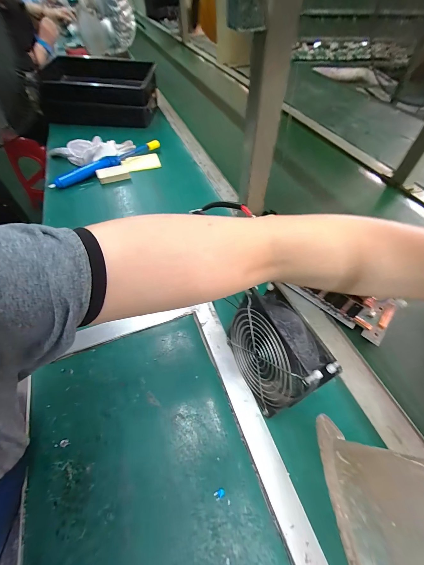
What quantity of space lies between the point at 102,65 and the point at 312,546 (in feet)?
4.19

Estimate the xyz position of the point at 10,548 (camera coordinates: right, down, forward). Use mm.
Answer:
(-196, 260, 236)

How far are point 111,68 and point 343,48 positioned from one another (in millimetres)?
1885

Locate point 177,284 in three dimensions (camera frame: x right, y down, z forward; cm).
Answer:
(-2.7, 0.2, 18.7)

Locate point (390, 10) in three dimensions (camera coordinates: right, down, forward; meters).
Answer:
(1.118, -1.697, 1.496)

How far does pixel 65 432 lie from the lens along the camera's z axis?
297mm

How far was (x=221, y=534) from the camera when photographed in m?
0.24

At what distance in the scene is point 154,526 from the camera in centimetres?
24.6

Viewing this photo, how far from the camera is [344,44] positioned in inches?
68.72

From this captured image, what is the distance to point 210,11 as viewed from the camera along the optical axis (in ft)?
1.23

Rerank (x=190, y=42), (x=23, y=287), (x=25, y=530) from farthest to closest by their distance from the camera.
(x=190, y=42), (x=25, y=530), (x=23, y=287)

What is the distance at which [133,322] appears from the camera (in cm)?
37.1

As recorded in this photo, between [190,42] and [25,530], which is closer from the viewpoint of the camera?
[25,530]

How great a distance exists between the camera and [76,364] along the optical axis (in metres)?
0.34

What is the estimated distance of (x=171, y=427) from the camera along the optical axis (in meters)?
0.30

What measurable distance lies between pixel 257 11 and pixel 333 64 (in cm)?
235.4

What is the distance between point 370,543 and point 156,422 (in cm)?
23.7

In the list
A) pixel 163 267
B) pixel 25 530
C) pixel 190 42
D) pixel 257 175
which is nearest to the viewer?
pixel 163 267

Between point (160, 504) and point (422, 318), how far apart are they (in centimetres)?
49.7

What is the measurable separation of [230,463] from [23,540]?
0.22m

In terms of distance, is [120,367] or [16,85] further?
[16,85]

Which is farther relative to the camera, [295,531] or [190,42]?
[190,42]

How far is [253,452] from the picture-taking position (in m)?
0.28
